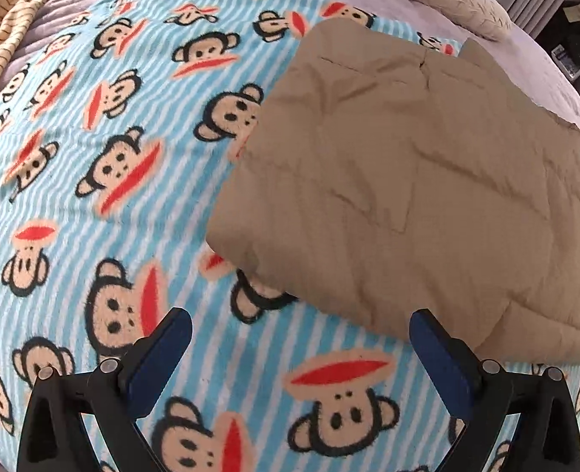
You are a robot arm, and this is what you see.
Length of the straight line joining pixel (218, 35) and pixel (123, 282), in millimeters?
Approx. 271 mm

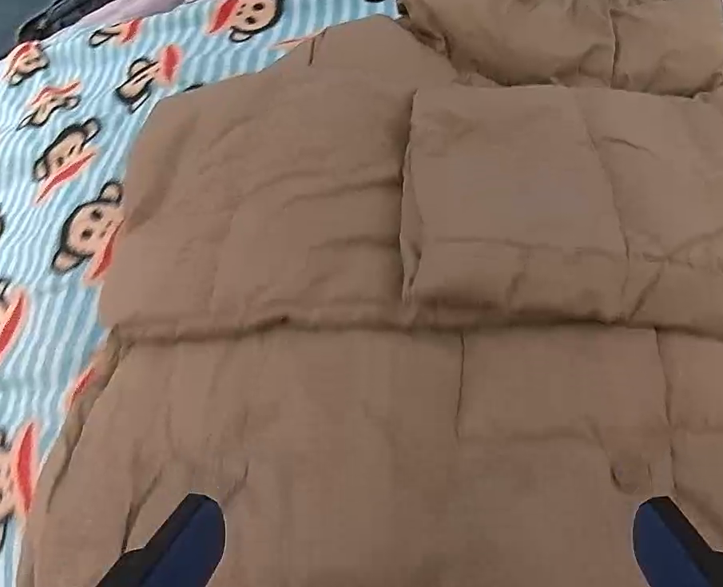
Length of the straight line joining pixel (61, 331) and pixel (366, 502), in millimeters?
Approx. 226 mm

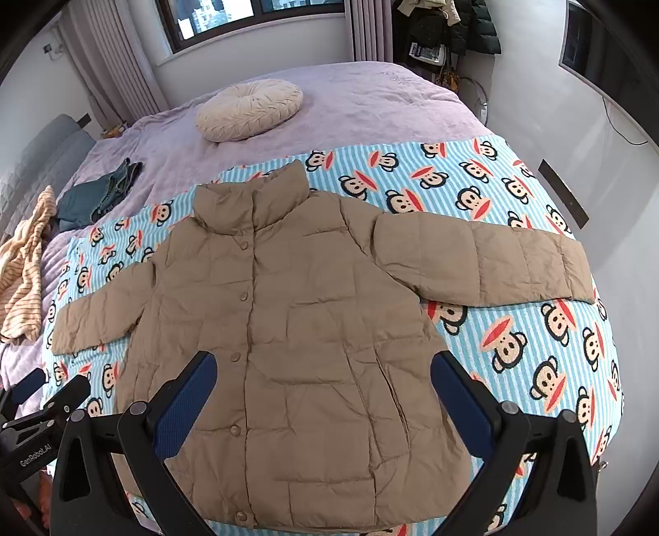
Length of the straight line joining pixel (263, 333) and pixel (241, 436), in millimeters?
Approx. 148 mm

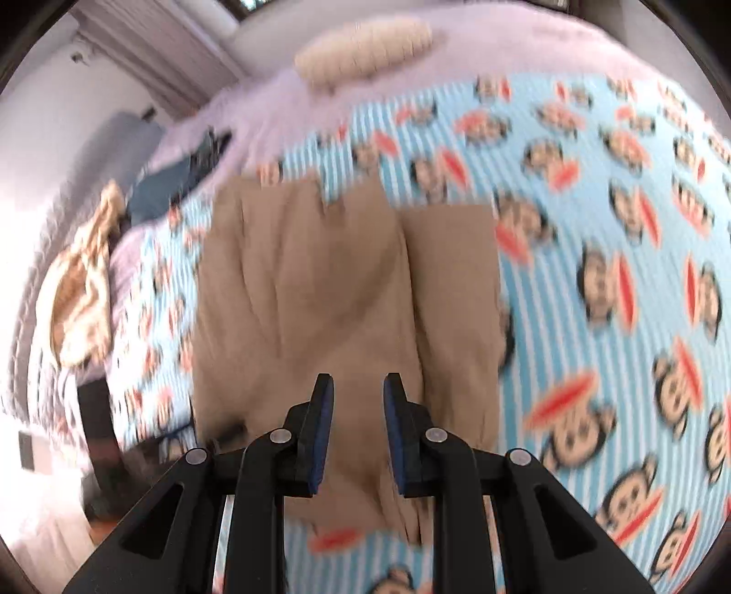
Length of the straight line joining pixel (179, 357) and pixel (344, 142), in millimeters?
Approx. 444 mm

